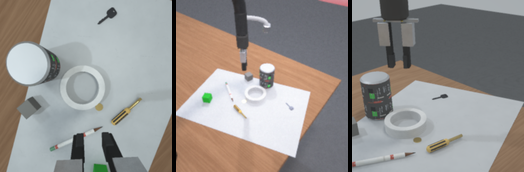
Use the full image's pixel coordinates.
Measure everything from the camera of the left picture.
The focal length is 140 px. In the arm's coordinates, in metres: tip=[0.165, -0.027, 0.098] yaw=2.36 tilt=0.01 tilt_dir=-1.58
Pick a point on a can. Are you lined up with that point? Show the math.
Can: pixel (31, 64)
Going straight down, the gripper lands at: (87, 106)
Gap right in the picture ≈ -0.090 m
Gap up in the picture ≈ 0.098 m
Picture right, in the arm's axes = (cos(yaw), sin(yaw)) = (cos(2.36), sin(2.36)) = (-0.710, 0.704)
Picture up, in the arm's axes = (-sin(yaw), cos(yaw)) = (-0.704, -0.710)
Move = gap right · picture right + gap up · picture up = -0.090 · (-0.710, 0.704) + 0.098 · (-0.704, -0.710) = (-0.005, -0.133) m
New position = tip + move = (0.165, -0.027) + (-0.005, -0.133) = (0.160, -0.160) m
Length of the move = √((-0.005)² + (-0.133)²) = 0.133 m
Lined up (within 0.02 m)? 0.133 ≥ 0.02, so no
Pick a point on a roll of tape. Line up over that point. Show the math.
Roll of tape: pixel (82, 104)
Going straight down, the gripper lands at: (87, 106)
Gap right in the picture ≈ -0.012 m
Gap up in the picture ≈ 0.006 m
Picture right, in the arm's axes = (cos(yaw), sin(yaw)) = (cos(2.36), sin(2.36)) = (-0.710, 0.704)
Picture up, in the arm's axes = (-sin(yaw), cos(yaw)) = (-0.704, -0.710)
Move = gap right · picture right + gap up · picture up = -0.012 · (-0.710, 0.704) + 0.006 · (-0.704, -0.710) = (0.004, -0.013) m
New position = tip + move = (0.165, -0.027) + (0.004, -0.013) = (0.169, -0.040) m
Length of the move = √(0.004² + (-0.013)²) = 0.014 m
Lined up to begin with (within 0.02 m)? 0.014 < 0.02, so yes
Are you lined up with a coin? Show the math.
Coin: pixel (99, 107)
Going straight down, the gripper lands at: (87, 106)
Gap right in the picture ≈ 0.029 m
Gap up in the picture ≈ -0.009 m
Picture right, in the arm's axes = (cos(yaw), sin(yaw)) = (cos(2.36), sin(2.36)) = (-0.710, 0.704)
Picture up, in the arm's axes = (-sin(yaw), cos(yaw)) = (-0.704, -0.710)
Move = gap right · picture right + gap up · picture up = 0.029 · (-0.710, 0.704) + (-0.009) · (-0.704, -0.710) = (-0.014, 0.027) m
New position = tip + move = (0.165, -0.027) + (-0.014, 0.027) = (0.151, 0.000) m
Length of the move = √((-0.014)² + 0.027²) = 0.030 m
Lined up (within 0.02 m)? 0.030 ≥ 0.02, so no
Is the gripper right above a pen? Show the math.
Pen: pixel (71, 140)
Going straight down, the gripper lands at: (87, 106)
Gap right in the picture ≈ -0.046 m
Gap up in the picture ≈ -0.088 m
Picture right, in the arm's axes = (cos(yaw), sin(yaw)) = (cos(2.36), sin(2.36)) = (-0.710, 0.704)
Picture up, in the arm's axes = (-sin(yaw), cos(yaw)) = (-0.704, -0.710)
Move = gap right · picture right + gap up · picture up = -0.046 · (-0.710, 0.704) + (-0.088) · (-0.704, -0.710) = (0.095, 0.030) m
New position = tip + move = (0.165, -0.027) + (0.095, 0.030) = (0.260, 0.003) m
Length of the move = √(0.095² + 0.030²) = 0.100 m
Lined up (within 0.02 m)? 0.100 ≥ 0.02, so no
